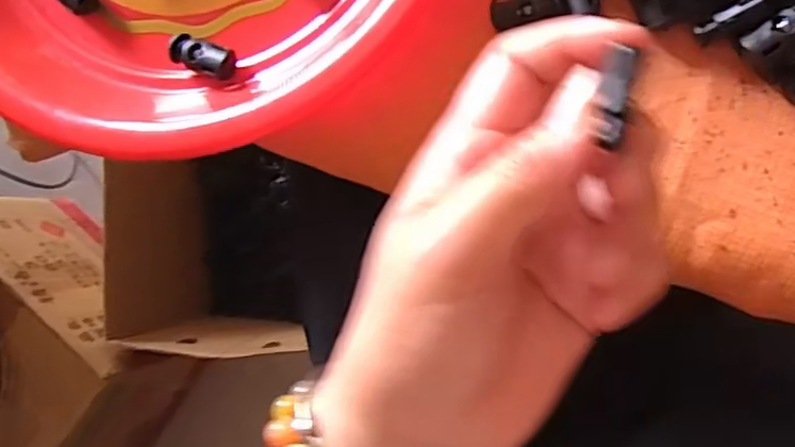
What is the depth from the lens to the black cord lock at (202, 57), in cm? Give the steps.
Opposite edges: (168, 46), (236, 69)
Real size across the view ≈ 3.0 cm
Apparent size = √((236 - 168)² + (69 - 46)²) = 72 px
Focal length ≈ 680 px
Distance from the camera = focal length × real size / apparent size = 680 × 3.0 / 72 = 28.3 cm
